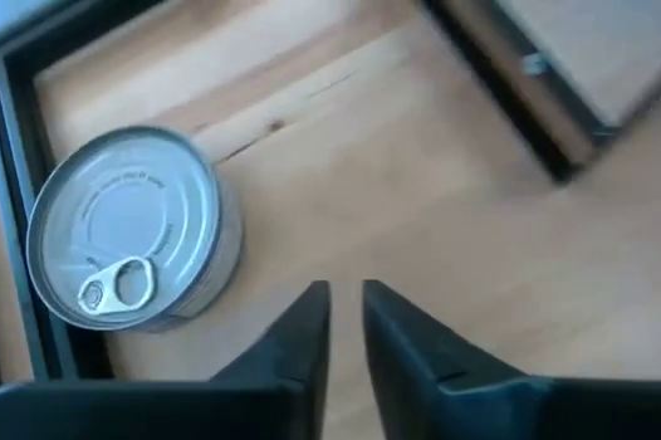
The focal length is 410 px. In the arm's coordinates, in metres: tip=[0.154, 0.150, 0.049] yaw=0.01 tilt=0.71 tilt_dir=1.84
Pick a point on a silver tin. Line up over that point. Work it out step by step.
Silver tin: pixel (136, 236)
Where the gripper would land: (369, 324)
Offset right in the picture: about -0.088 m
Offset up in the picture: about 0.032 m
Picture right, in the arm's axes = (cos(yaw), sin(yaw)) = (cos(0.01), sin(0.01)) = (1.000, 0.010)
Picture up, in the arm's axes = (-sin(yaw), cos(yaw)) = (-0.010, 1.000)
Move = offset right * picture right + offset up * picture up = -0.088 * (1.000, 0.010) + 0.032 * (-0.010, 1.000) = (-0.088, 0.031) m
Goal = tip + move = (0.154, 0.150) + (-0.088, 0.031) = (0.066, 0.181) m
Length of the move = sqrt((-0.088)^2 + 0.031^2) = 0.093 m
Lined up before moving (within 0.02 m)? 0.093 >= 0.02, so no
